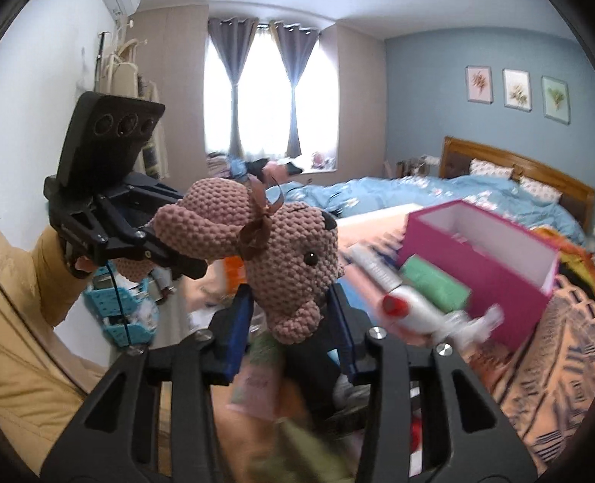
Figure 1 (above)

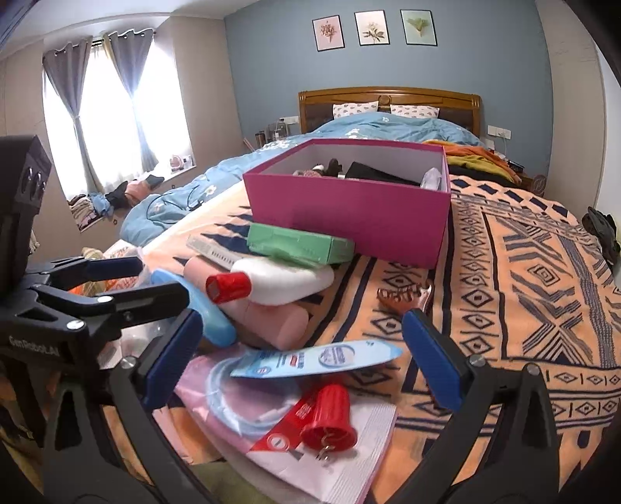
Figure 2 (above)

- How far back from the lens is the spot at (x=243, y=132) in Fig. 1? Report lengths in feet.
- I'd say 7.5 feet.
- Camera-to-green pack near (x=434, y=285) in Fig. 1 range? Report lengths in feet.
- Estimated at 0.8 feet.
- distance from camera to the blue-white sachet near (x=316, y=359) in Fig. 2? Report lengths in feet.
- Estimated at 0.6 feet.
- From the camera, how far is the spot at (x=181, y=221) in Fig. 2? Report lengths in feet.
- It's about 1.7 feet away.
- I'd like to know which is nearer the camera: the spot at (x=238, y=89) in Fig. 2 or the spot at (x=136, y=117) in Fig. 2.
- The spot at (x=136, y=117) in Fig. 2 is nearer.
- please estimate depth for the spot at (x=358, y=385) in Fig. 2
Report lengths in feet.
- 0.6 feet or so.
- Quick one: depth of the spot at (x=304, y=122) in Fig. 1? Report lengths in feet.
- Somewhere near 8.2 feet.
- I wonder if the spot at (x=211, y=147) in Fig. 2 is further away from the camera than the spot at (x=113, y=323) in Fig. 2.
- yep
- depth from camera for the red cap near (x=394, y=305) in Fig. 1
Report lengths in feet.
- It's roughly 0.7 feet from the lens.
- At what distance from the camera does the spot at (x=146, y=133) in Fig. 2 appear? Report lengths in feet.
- Close to 6.4 feet.
